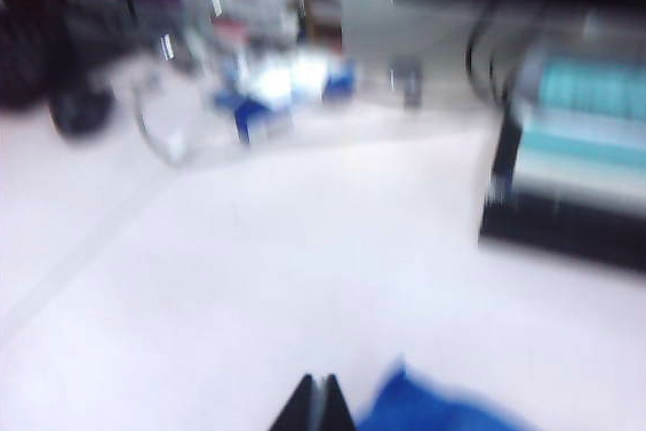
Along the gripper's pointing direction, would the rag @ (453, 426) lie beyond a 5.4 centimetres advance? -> Yes.
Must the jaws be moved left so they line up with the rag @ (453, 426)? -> No.
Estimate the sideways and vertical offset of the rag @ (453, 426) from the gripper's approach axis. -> Right by 5.4 centimetres, then down by 18.4 centimetres.
